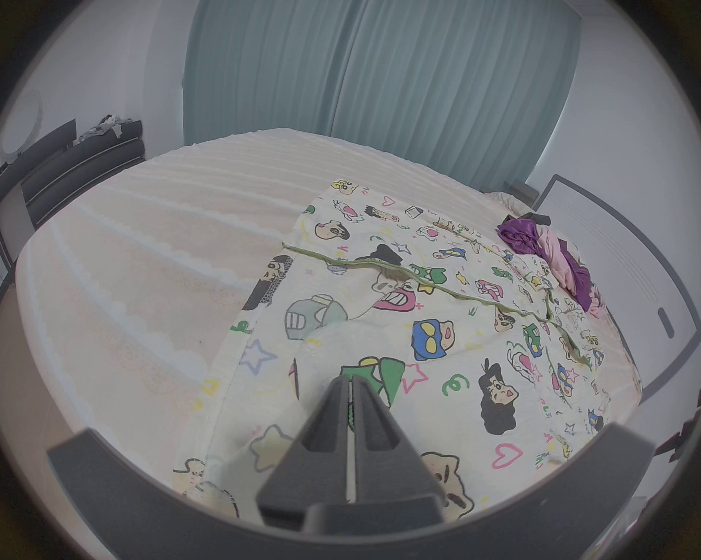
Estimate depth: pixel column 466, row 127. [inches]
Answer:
Roughly 40.8 inches from the viewpoint.
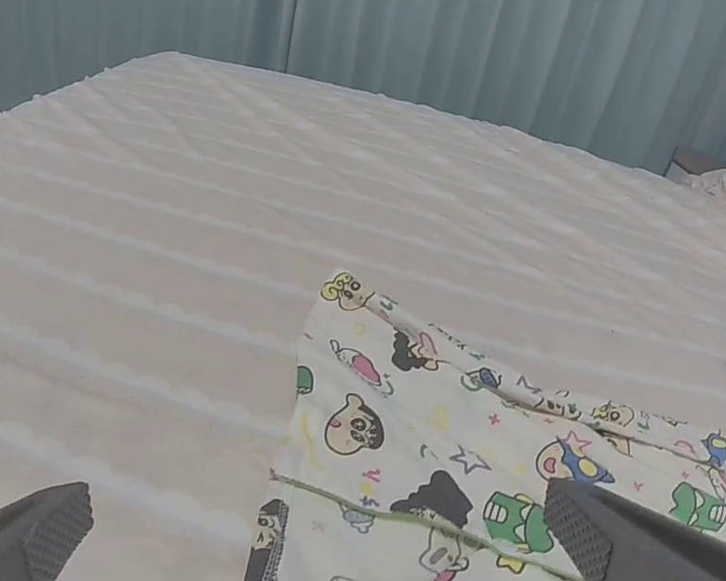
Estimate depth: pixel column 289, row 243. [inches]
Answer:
Roughly 19.9 inches from the viewpoint.
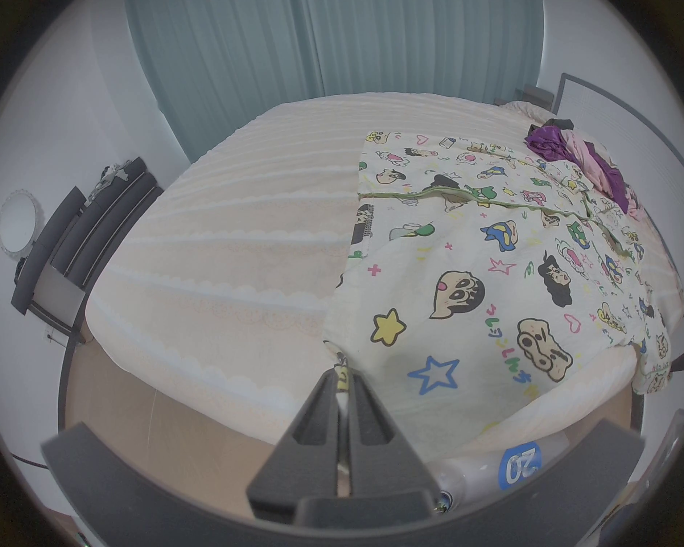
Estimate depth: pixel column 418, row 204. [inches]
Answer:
Roughly 7.8 inches from the viewpoint.
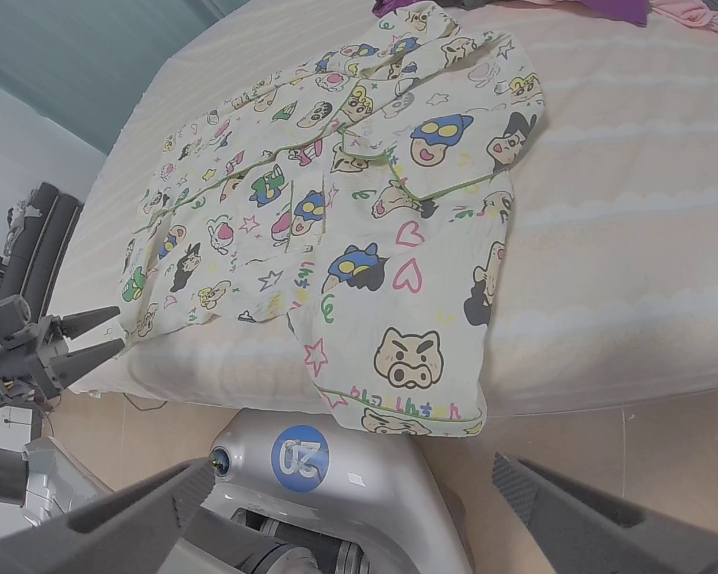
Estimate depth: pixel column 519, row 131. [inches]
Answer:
Roughly 8.2 inches from the viewpoint.
